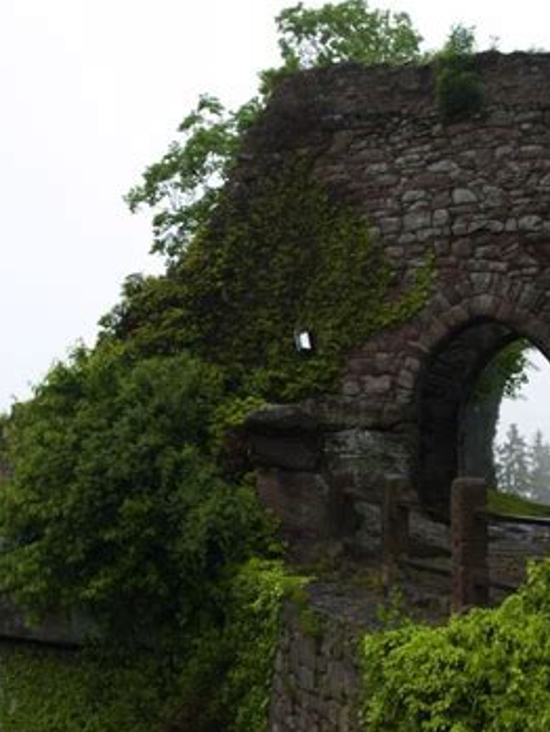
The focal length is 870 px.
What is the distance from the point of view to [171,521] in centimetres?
820

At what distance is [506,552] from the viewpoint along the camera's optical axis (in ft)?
29.0

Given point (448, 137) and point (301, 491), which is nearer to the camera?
point (301, 491)

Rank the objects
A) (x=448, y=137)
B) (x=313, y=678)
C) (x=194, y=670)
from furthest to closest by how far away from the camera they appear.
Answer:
(x=448, y=137), (x=194, y=670), (x=313, y=678)

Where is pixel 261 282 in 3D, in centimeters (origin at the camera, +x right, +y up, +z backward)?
(-18, 108, -1129)

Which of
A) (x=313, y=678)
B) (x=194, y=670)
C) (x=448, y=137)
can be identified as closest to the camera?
(x=313, y=678)

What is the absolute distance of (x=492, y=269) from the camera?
10.8 m

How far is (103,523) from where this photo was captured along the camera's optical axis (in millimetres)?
8134

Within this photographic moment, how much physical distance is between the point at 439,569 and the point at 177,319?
19.3ft

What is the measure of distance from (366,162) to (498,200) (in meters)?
1.79

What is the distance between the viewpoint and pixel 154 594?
817 cm

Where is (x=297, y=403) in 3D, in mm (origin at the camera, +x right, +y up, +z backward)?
(266, -458, -10545)

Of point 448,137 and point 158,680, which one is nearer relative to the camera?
point 158,680

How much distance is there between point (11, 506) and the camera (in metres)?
8.56

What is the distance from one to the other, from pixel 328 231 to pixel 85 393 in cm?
394

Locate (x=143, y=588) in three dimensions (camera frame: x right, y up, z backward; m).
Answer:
(-1.23, -2.08, -8.11)

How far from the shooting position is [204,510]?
8.15 m

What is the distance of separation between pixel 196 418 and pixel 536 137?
18.6 feet

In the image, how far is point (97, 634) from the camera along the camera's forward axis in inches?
332

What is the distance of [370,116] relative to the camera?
461 inches

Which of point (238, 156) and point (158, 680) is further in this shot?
point (238, 156)

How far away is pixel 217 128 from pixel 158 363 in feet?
39.0

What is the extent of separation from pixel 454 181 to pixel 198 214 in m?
9.22
